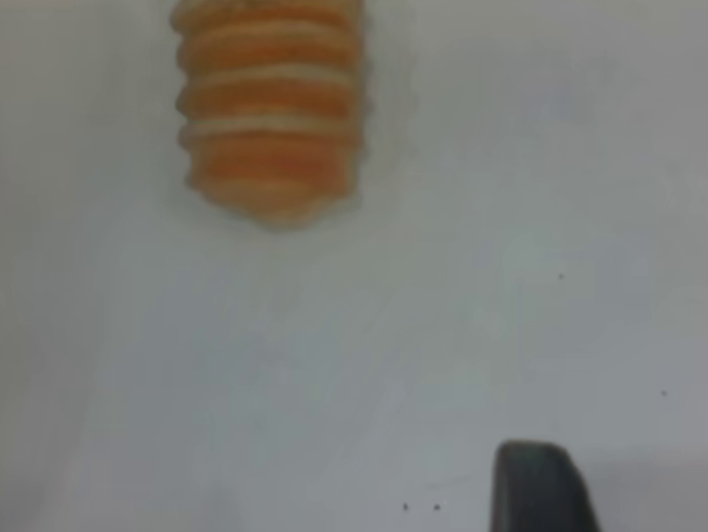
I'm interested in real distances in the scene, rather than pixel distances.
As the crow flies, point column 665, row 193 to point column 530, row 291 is 5.4 centimetres.
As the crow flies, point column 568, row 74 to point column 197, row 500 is 18.9 centimetres.
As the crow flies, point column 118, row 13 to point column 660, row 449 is 24.2 centimetres.
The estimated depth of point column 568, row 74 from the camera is 37.5 centimetres.
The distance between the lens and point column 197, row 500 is 35.8 centimetres.
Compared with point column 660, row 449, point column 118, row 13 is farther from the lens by 5.8 centimetres.
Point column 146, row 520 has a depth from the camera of 35.9 centimetres.
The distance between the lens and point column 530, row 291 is 36.0 centimetres.
